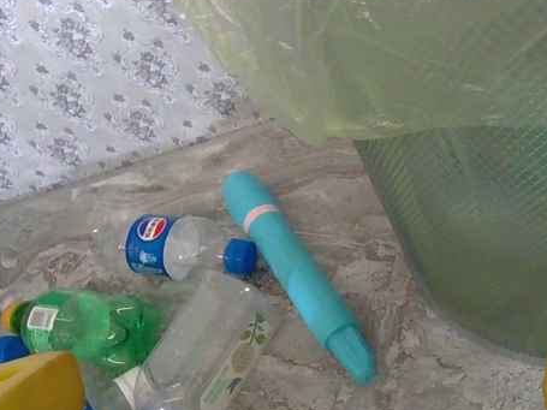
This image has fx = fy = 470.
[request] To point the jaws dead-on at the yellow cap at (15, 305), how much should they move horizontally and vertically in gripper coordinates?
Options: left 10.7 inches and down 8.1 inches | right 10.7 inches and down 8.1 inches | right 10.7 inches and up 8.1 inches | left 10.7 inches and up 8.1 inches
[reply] left 10.7 inches and down 8.1 inches
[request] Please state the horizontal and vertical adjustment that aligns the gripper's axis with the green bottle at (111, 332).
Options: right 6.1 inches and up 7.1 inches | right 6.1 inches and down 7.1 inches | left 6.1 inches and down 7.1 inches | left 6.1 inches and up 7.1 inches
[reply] left 6.1 inches and down 7.1 inches
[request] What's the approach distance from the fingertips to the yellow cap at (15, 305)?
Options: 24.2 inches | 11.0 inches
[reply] 11.0 inches
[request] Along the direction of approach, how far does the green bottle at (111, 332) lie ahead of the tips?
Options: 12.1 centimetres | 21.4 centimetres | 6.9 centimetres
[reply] 21.4 centimetres
